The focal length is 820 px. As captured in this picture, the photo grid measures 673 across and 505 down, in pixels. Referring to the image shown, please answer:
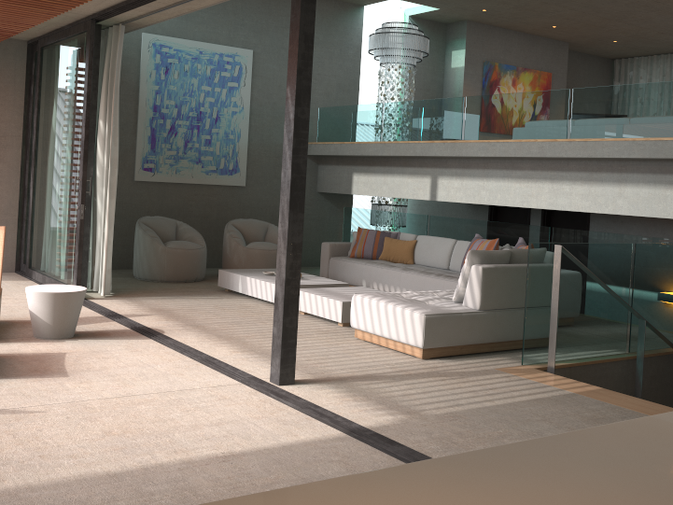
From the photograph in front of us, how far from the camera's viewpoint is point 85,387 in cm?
533

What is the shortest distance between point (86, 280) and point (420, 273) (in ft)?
12.1

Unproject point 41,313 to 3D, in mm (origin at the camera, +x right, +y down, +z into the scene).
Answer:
(-2337, 475, 6664)

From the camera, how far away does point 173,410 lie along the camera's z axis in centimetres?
494

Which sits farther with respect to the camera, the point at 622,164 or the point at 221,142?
the point at 221,142

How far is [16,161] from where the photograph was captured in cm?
1057

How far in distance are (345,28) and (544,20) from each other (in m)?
3.38

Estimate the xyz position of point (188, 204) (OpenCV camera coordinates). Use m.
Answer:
(-2.14, -0.69, 11.96)

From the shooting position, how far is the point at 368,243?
419 inches

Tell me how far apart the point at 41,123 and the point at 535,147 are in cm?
583

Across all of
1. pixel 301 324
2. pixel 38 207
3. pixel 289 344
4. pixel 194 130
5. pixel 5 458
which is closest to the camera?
pixel 5 458

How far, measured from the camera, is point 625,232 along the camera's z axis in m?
10.3

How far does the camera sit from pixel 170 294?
9.41 meters

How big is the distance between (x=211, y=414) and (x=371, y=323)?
2433mm

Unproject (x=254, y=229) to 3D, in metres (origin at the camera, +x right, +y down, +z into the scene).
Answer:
(-1.14, -0.33, 11.48)

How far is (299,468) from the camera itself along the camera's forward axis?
4.07 m

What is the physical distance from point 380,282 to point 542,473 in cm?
843

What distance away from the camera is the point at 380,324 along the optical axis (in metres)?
6.96

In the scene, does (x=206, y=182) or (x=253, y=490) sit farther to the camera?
(x=206, y=182)

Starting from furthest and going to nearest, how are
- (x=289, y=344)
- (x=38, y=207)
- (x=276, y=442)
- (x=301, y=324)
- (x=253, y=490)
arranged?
(x=38, y=207) > (x=301, y=324) > (x=289, y=344) > (x=276, y=442) > (x=253, y=490)

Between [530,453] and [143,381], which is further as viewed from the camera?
[143,381]

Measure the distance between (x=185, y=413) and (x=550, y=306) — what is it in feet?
10.6

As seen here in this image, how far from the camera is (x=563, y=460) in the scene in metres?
1.47
